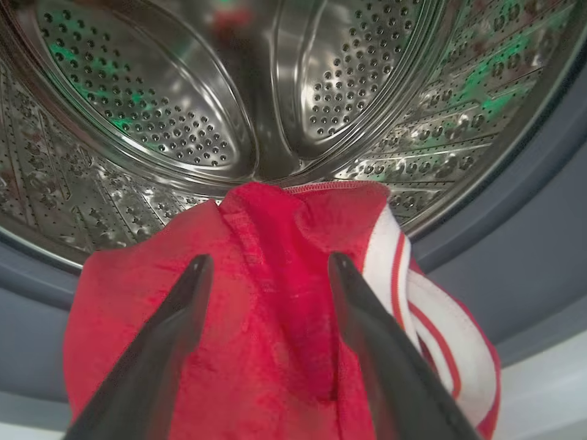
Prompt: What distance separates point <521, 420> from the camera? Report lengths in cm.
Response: 17.7cm

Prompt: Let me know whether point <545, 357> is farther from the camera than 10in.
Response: No

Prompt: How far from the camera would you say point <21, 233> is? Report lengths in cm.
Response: 17.8cm

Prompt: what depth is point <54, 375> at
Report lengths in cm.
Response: 14.1cm

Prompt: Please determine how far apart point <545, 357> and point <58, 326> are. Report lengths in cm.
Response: 26.3cm

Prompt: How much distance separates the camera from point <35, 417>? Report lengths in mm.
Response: 132mm

